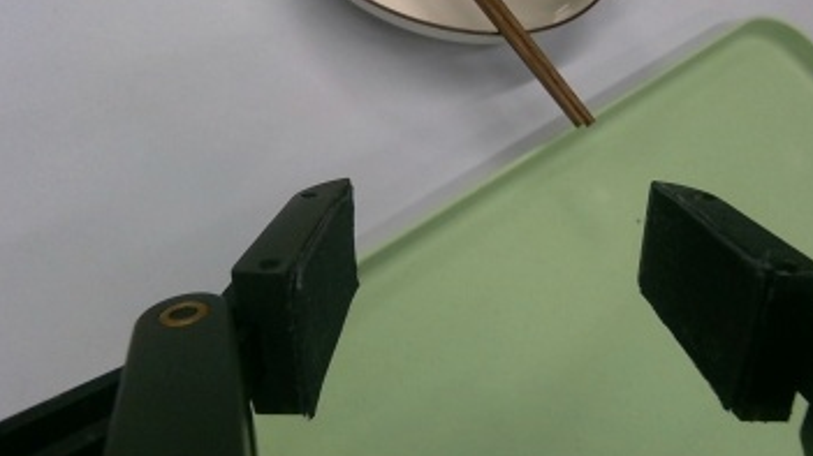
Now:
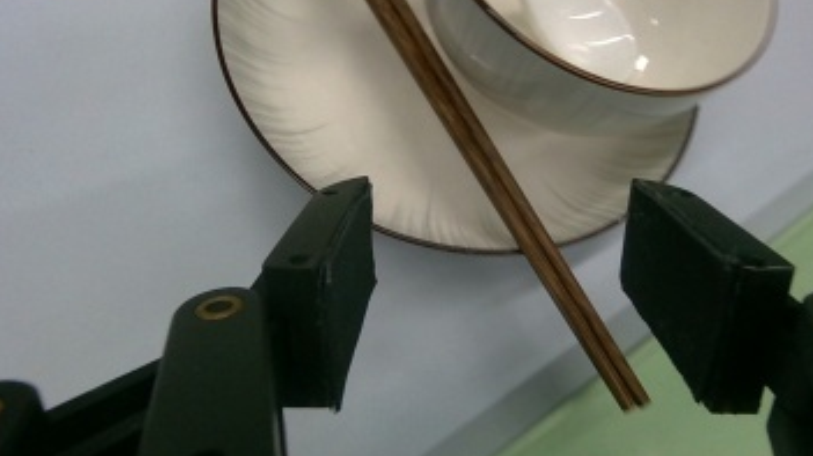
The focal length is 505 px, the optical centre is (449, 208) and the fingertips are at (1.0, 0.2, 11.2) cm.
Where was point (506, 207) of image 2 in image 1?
[486, 3]
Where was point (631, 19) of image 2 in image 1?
out of view
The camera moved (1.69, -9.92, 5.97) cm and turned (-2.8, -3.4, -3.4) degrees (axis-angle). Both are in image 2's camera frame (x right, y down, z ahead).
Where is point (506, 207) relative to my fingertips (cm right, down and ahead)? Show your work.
In image 1: (486, 3)
Lens distortion: small
With the camera's turn undone = (486, 3) rotated by (2.8, 3.4, 3.4) degrees = (531, -24)
Parallax in y = -24 − 207 = -231 px
Pixels from centre = -24 − 208 = -232 px
Depth = (focal length × move down − pixels from centre × move ahead) / parallax = (505 × (-9.92) − (-232) × 5.97) / (-231) = (-5009.6 − (-1385.04)) / (-231) = -3624.56 / (-231) = 15.7 cm
Right of the camera = (x − centre x) × depth / focal length = (506 − 449) × 15.7 / 505 = 1.8 cm
Down from the camera = (y − centre y) × depth / focal length = (207 − 208) × 15.7 / 505 = 0.0 cm
Offset = (right, down, depth) − fingertips = (1.8, 0.0, 15.7) − (1.0, 0.2, 11.2) = (0.8, -0.2, 4.5) cm
Is that point where the fingertips would close? no
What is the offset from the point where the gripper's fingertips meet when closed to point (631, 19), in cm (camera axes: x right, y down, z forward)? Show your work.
In image 1: out of view, so can't triangulate
Depth ≈ 18.8 cm
Right of the camera = (x − centre x) × depth / focal length = (631 − 449) × 18.8 / 505 = 6.8 cm
Down from the camera = (y − centre y) × depth / focal length = (19 − 208) × 18.8 / 505 = -7.0 cm
Offset = (right, down, depth) − fingertips = (6.8, -7.0, 18.8) − (1.0, 0.2, 11.2) = (5.8, -7.2, 7.6) cm
Is that point where the fingertips would close? no
